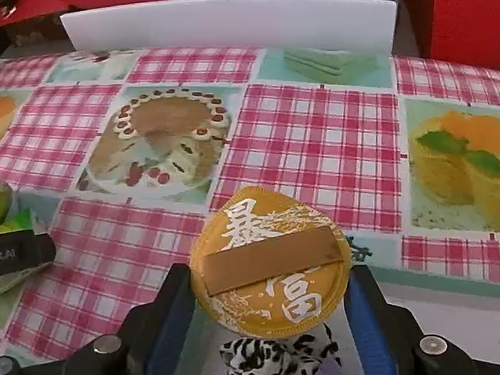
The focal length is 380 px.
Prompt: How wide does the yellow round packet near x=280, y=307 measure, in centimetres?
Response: 4.9 cm

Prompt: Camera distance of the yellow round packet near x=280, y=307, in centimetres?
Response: 10.5 cm

